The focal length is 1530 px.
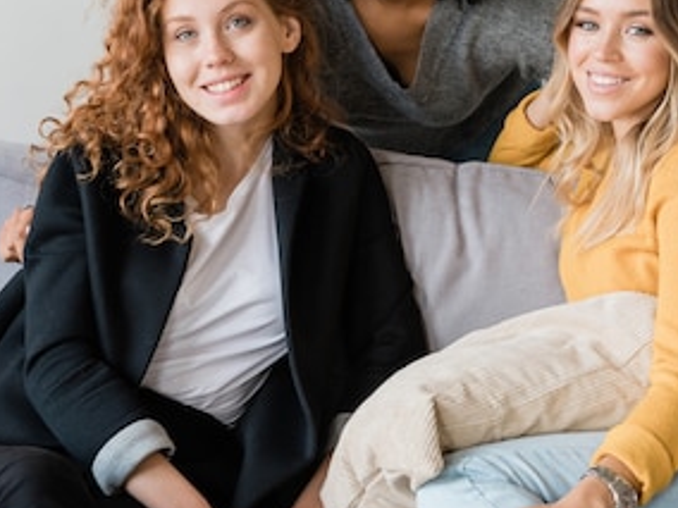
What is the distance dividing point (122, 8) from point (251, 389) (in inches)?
19.3

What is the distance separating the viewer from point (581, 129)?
1894mm

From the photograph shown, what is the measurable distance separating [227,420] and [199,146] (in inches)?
13.3

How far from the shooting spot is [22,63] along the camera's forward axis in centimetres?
249

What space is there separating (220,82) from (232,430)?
0.43 meters

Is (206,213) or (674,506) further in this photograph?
(206,213)

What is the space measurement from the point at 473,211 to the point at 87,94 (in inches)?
32.0

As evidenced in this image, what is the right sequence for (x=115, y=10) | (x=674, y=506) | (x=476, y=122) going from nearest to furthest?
(x=674, y=506) → (x=115, y=10) → (x=476, y=122)

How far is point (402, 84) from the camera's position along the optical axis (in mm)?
2249

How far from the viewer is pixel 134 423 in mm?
1742

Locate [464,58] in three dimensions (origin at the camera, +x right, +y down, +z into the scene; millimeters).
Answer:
(181, -283, 2201)

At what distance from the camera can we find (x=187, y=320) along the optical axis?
186cm

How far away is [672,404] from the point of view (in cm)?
158

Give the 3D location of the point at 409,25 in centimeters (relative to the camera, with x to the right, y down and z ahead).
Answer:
(10, -34, 224)

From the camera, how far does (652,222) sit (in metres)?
1.74

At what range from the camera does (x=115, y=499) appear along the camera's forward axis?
68.1 inches

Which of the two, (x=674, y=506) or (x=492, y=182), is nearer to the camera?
(x=674, y=506)

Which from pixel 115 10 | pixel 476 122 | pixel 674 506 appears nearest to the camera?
pixel 674 506

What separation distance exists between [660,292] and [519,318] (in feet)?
0.68

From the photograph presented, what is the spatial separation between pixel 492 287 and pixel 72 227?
1.74 feet

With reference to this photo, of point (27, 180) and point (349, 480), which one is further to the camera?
point (27, 180)

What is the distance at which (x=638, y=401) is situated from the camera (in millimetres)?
1688

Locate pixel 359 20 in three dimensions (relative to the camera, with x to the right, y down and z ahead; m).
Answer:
(0.03, -0.34, 2.20)
